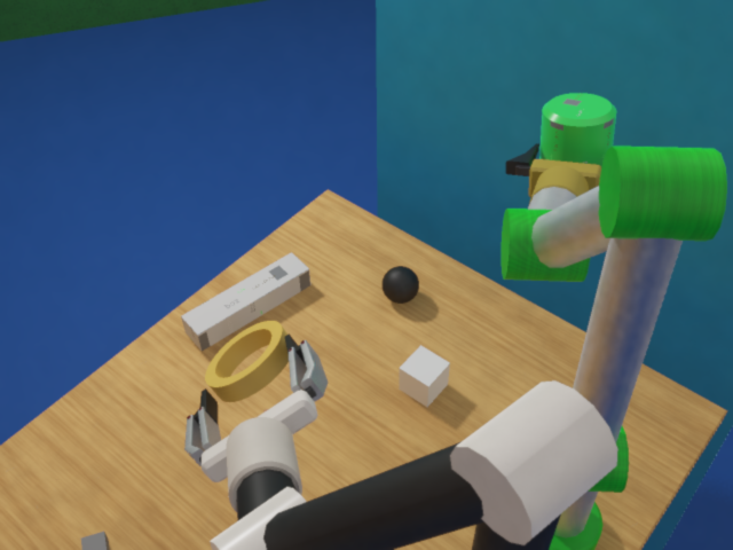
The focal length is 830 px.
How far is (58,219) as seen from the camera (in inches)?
101.94

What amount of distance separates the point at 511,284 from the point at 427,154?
0.283 metres

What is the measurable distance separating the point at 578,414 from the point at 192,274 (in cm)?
204.7

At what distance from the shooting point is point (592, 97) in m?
0.980

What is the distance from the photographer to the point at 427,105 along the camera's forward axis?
1.375m

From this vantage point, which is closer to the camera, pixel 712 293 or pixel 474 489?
pixel 474 489

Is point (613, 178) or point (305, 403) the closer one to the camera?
point (613, 178)

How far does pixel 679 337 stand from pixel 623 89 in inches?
16.76

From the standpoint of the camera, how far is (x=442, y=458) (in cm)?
51.3

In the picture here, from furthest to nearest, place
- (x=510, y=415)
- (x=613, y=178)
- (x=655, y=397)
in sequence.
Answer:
(x=655, y=397) > (x=613, y=178) > (x=510, y=415)

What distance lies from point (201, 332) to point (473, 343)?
1.286ft

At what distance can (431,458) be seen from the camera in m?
0.524

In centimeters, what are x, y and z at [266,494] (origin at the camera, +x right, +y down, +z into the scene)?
(-8.0, 17.6, 66.6)

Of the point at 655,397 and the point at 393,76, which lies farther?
the point at 393,76

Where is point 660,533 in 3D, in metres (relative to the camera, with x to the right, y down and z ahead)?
(0.586, 0.515, 1.656)

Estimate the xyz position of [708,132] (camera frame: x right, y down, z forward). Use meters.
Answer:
(0.439, -0.183, 1.065)

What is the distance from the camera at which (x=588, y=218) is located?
0.696 m

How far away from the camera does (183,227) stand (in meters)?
2.556

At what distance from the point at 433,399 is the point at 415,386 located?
0.037m

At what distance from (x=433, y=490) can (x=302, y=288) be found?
0.789 metres

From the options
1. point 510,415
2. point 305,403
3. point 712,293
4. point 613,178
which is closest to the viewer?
point 510,415

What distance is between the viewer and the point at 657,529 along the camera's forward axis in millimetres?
1654

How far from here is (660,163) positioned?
616 millimetres
